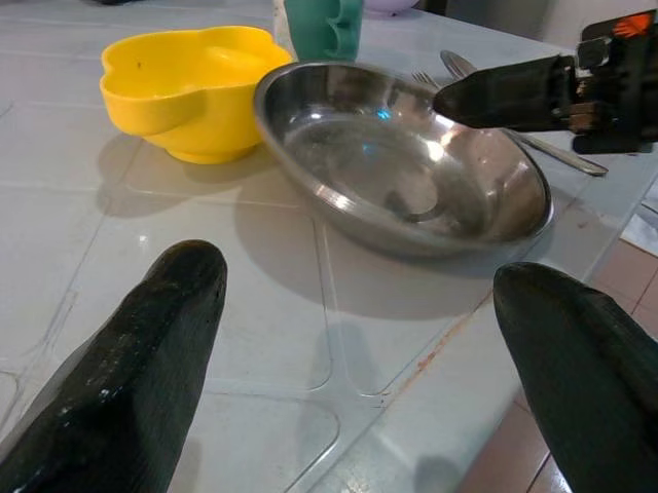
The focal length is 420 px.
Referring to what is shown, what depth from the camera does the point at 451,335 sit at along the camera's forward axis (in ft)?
0.58

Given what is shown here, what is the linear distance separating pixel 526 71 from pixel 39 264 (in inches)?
9.78

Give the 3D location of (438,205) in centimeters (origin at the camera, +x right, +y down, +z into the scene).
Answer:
(6.2, -2.3, 24.3)

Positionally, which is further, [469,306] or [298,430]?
[469,306]

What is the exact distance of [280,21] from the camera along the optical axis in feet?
1.15

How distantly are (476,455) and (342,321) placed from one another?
68 mm

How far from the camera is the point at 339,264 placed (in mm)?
196

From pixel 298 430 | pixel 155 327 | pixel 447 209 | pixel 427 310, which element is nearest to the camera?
pixel 155 327

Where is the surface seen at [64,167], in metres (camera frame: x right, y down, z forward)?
(-0.156, -0.045, 0.241)

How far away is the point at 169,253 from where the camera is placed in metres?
0.09

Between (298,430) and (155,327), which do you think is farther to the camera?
(298,430)

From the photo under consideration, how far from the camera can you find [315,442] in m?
0.14

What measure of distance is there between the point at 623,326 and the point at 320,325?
4.63 inches

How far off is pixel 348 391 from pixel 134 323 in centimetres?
10.4

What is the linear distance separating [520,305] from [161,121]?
18.9cm

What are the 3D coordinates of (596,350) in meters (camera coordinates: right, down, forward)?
(0.042, 0.017, 0.066)

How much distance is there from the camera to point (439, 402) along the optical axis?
0.503ft

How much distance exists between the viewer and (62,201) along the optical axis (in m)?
0.22

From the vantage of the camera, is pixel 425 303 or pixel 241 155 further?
pixel 241 155

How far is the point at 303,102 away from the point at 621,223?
0.677ft

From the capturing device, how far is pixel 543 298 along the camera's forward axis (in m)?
0.08

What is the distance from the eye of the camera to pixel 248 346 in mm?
160

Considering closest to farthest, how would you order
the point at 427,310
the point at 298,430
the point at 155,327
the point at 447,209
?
the point at 155,327 < the point at 298,430 < the point at 427,310 < the point at 447,209
